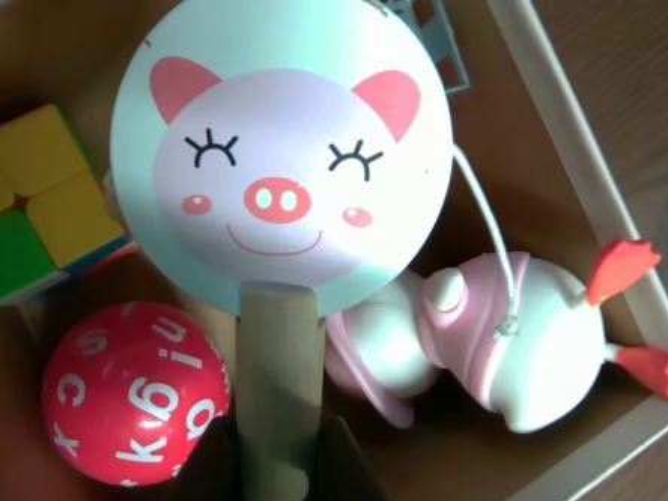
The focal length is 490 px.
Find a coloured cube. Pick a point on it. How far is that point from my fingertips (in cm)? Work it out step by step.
Where the fingertips would meet: pixel (263, 445), depth ≈ 9.5 cm
Coloured cube: pixel (72, 223), depth ≈ 14.5 cm
Ahead = object depth - fingertip depth = 14.5 - 9.5 = 5.0 cm
Right of the fingertips ≈ -5.7 cm
Down from the fingertips ≈ -4.8 cm
Distance = √(ahead² + right² + down²) = √(5.0² + (-5.7)² + (-4.8)²) = 9.0 cm
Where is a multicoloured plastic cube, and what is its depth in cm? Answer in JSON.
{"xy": [9, 188], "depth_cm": 14.2}
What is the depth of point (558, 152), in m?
0.139
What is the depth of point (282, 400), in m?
0.078
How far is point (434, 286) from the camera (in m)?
0.155
